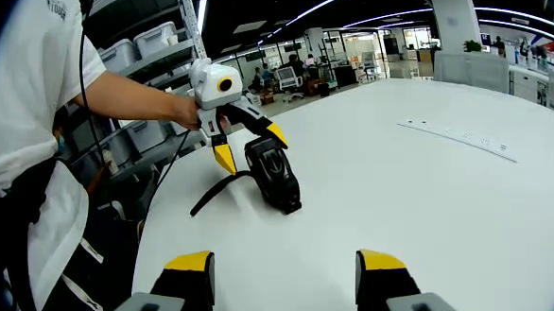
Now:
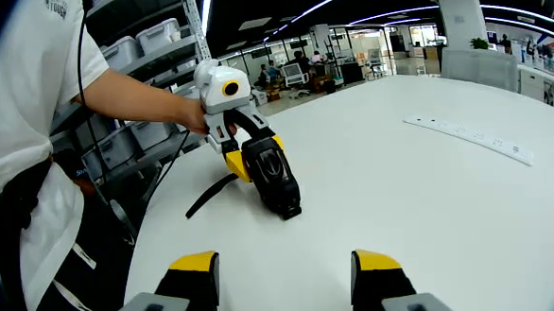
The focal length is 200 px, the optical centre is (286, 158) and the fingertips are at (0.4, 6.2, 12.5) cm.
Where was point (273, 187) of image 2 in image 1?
[276, 184]
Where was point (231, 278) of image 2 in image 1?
[227, 277]
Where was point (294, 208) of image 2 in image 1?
[295, 203]
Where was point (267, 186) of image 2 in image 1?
[269, 184]
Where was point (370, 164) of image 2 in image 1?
[365, 163]
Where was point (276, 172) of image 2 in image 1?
[278, 170]
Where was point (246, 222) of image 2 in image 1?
[248, 219]
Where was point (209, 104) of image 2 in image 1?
[203, 100]
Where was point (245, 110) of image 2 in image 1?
[239, 103]
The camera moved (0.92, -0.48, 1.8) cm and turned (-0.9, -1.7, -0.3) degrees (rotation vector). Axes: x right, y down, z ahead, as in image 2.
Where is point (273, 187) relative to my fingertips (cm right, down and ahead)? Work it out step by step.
In image 1: (276, 184)
Lens distortion: small
Without the rotation = (276, 184) rotated by (0.9, 1.7, 0.3) degrees = (282, 181)
Parallax in x = 282 − 273 = 9 px, too small to triangulate
Depth by eye ≈ 22.7 cm
Right of the camera = (x − centre x) × depth ÷ focal length = (273 − 286) × 22.7 ÷ 200 = -1.5 cm
Down from the camera = (y − centre y) × depth ÷ focal length = (187 − 158) × 22.7 ÷ 200 = 3.3 cm
From the fingertips = (right, down, depth) − fingertips = (-1.5, 3.3, 22.7) − (0.4, 6.2, 12.5) = (-1.9, -2.9, 10.2) cm
If I closed now, would that point be between the fingertips? no
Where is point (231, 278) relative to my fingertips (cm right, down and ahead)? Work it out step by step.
In image 1: (227, 277)
Lens distortion: too large to triangulate
Depth by eye ≈ 16.8 cm
Right of the camera ≈ -5.5 cm
Down from the camera ≈ 11.9 cm
From the fingertips = (right, down, depth) − fingertips = (-5.5, 11.9, 16.8) − (0.4, 6.2, 12.5) = (-5.9, 5.7, 4.3) cm
If I closed now, would that point be between the fingertips? no
